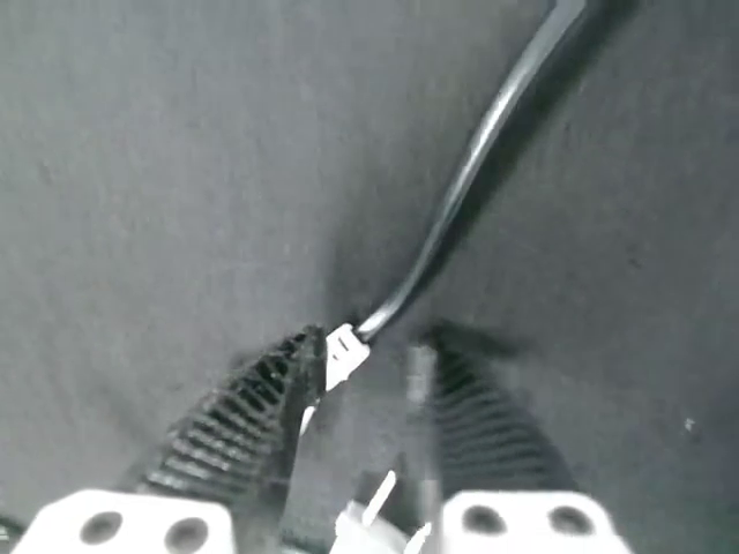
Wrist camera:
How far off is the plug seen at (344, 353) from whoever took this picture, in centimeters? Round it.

12 cm.

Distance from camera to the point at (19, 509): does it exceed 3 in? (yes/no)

Yes.

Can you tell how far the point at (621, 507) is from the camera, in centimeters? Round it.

12 cm.

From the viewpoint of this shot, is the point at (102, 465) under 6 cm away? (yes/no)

No.

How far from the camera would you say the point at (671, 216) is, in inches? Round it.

4 in.

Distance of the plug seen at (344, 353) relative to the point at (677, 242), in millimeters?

71 mm.

